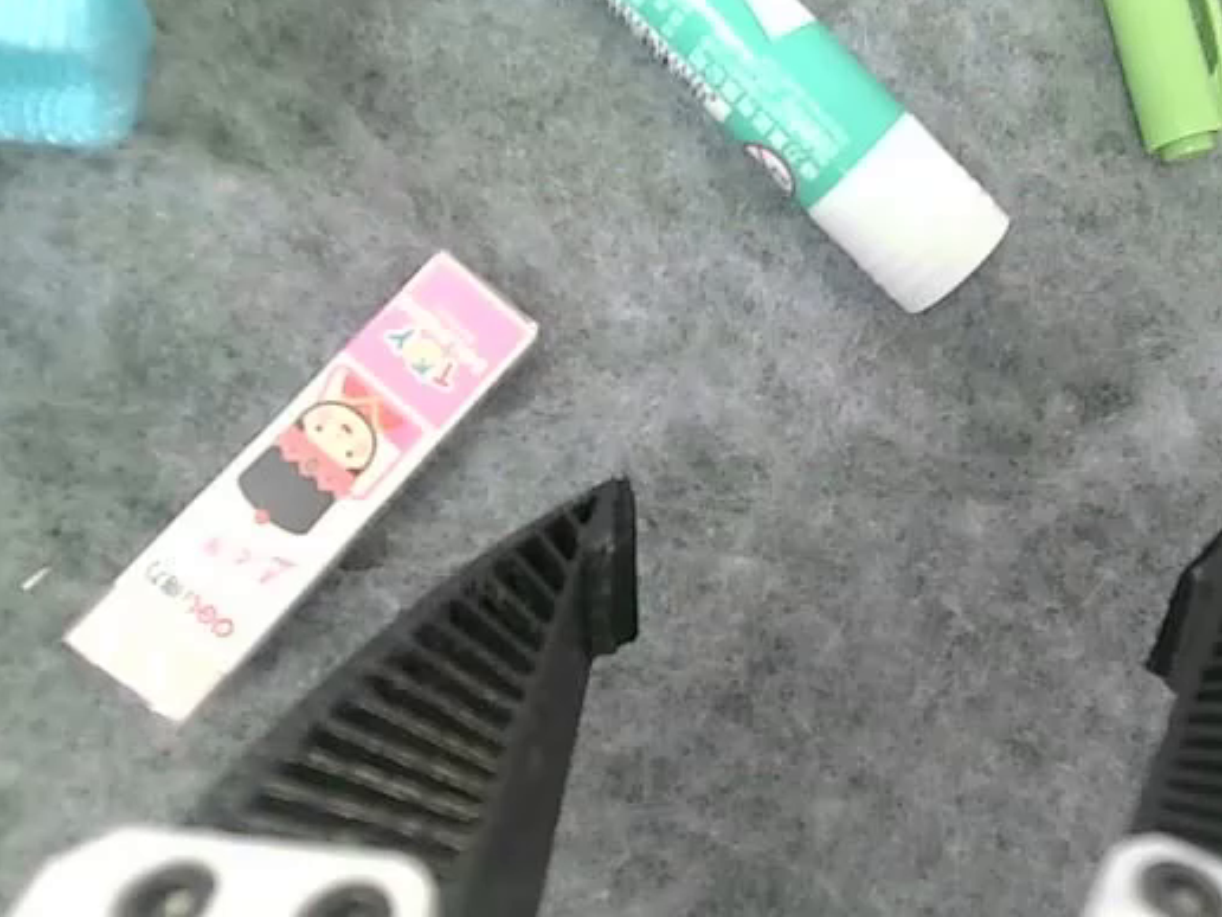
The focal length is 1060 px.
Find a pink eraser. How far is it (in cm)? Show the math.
Location: (245, 550)
Edges: (255, 439), (357, 535)
Size in pixels = √((357 − 255)² + (535 − 439)²) = 140 px
Actual size ≈ 1.6 cm
Depth = focal length × actual size ÷ size in pixels = 1060 × 1.6 ÷ 140 = 12.1 cm
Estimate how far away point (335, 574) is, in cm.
13.5
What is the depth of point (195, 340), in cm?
13.5
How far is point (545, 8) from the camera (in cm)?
15.3
